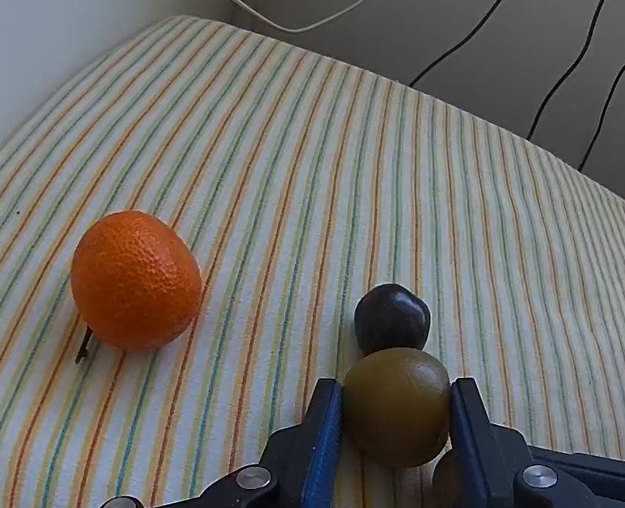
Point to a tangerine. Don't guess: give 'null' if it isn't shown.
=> (x=135, y=289)
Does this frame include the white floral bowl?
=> Nope.
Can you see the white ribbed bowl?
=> Nope.
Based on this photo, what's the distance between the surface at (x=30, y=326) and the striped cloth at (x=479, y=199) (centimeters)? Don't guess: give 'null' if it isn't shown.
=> 20.3 centimetres.
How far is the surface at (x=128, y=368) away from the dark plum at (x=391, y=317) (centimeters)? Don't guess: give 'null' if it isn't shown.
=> 8.0 centimetres.
